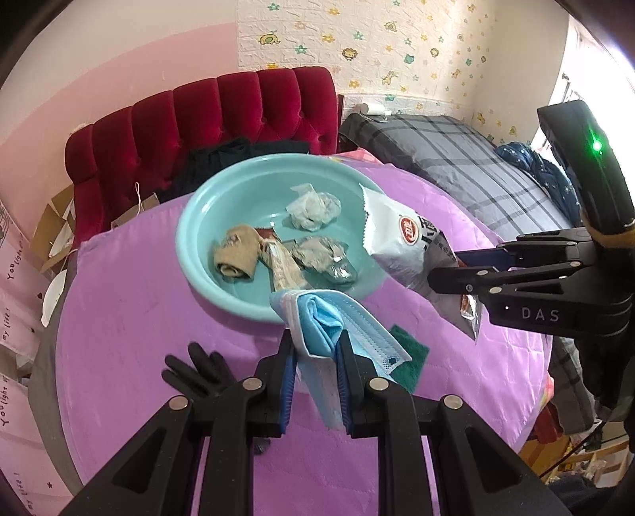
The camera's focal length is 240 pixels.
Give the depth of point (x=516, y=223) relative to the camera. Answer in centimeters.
The depth is 81.8 centimeters.
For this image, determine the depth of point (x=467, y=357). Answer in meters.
0.279 meters.
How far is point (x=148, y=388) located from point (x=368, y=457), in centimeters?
roughly 27.7 centimeters
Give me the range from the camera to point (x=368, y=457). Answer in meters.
0.216 meters.
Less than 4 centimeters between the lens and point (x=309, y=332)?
No.
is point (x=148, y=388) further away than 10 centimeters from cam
Yes.
